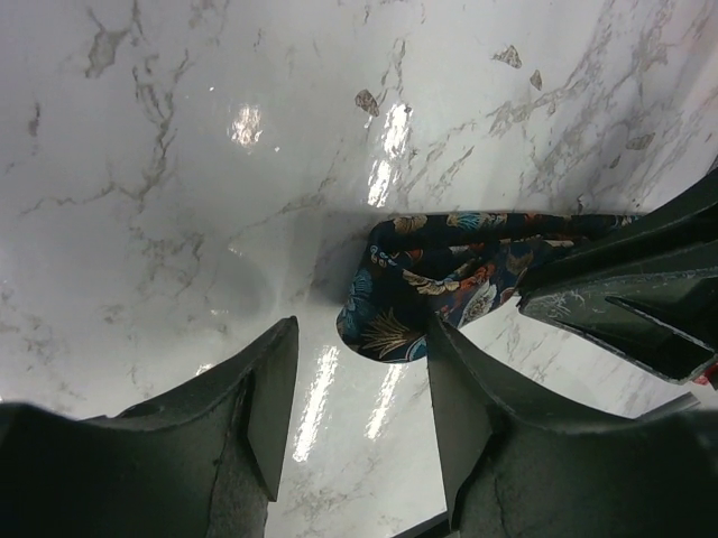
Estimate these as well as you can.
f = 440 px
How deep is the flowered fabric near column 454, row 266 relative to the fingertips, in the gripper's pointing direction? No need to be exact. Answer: 34mm
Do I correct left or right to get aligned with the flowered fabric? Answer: right
